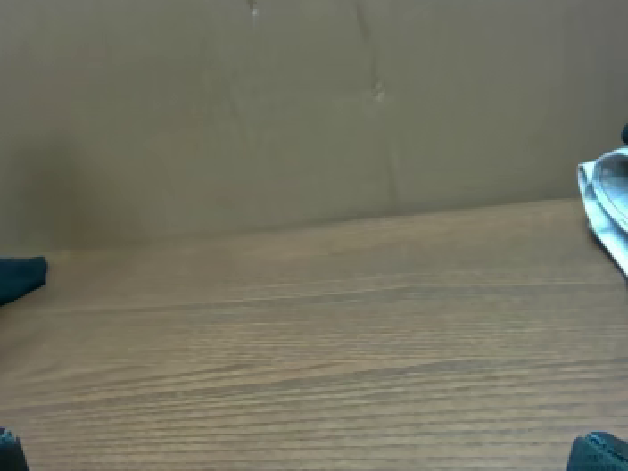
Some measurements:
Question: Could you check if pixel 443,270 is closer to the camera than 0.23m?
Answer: no

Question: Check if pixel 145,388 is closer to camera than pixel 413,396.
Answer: no

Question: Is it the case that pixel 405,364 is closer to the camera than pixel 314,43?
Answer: yes

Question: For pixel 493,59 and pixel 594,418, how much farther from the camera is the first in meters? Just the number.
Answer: 0.216

